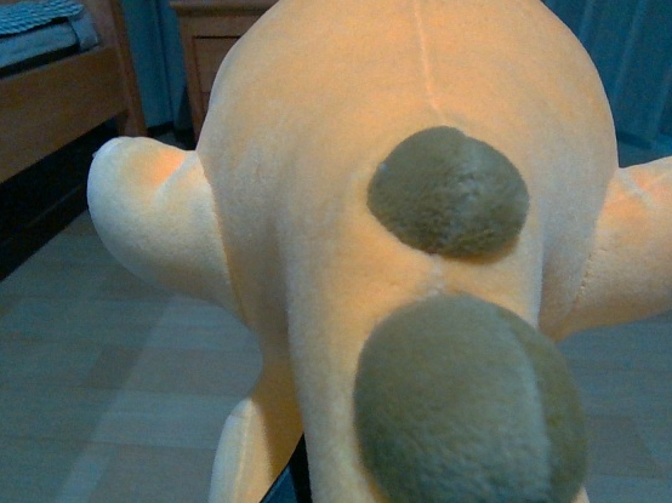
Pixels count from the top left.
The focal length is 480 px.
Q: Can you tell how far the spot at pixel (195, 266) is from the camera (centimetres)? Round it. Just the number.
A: 12
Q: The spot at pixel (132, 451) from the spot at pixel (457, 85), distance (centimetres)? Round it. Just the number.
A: 77
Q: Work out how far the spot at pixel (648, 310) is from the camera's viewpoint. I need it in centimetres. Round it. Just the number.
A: 12
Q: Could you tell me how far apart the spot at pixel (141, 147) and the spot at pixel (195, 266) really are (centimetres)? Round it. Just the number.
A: 4
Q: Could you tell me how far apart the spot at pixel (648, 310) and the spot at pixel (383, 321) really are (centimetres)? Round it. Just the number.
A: 10
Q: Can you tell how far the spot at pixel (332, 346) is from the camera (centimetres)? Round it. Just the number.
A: 6
